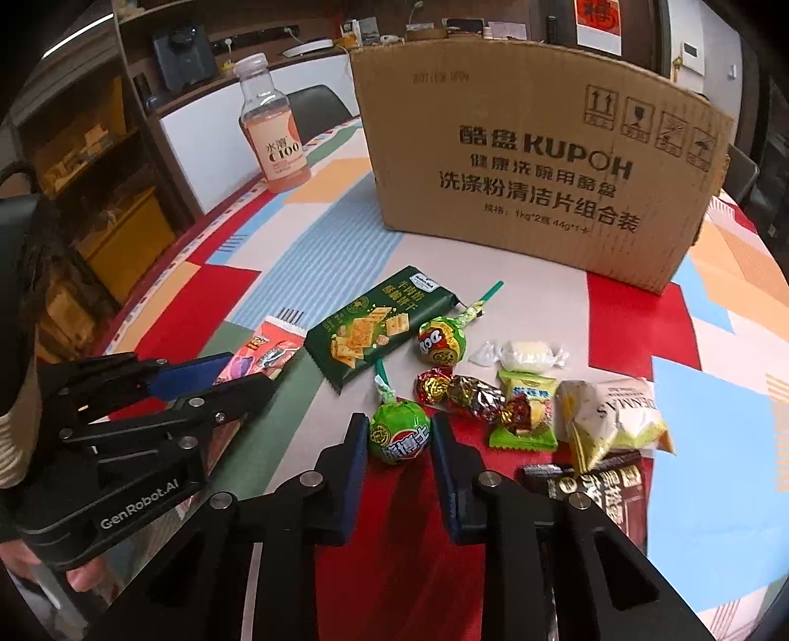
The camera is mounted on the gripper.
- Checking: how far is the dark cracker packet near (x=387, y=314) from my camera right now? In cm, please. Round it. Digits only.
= 17
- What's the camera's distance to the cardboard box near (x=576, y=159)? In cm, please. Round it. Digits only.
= 13
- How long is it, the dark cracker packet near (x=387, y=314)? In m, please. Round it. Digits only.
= 0.08
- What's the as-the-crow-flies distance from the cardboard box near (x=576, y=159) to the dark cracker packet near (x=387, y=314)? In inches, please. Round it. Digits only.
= 6
